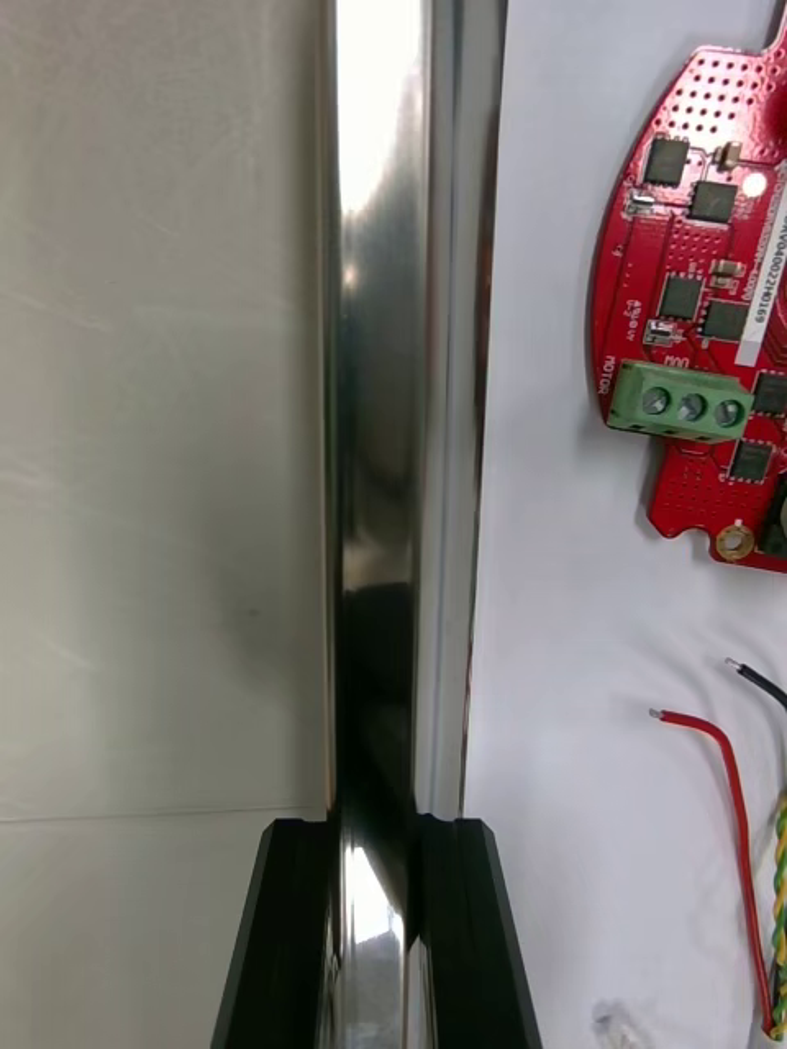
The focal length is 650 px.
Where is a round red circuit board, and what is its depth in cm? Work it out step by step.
Pixel: (697, 326)
Edge pixels: (687, 59), (687, 531)
Span in the image = 531 − 59 = 472 px
True span ≈ 7.5 cm
Distance = focal length × true span ÷ span in the image = 650 × 7.5 ÷ 472 = 10.3 cm
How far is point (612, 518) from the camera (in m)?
0.12
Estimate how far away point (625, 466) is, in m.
0.12
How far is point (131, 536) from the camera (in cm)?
11.2
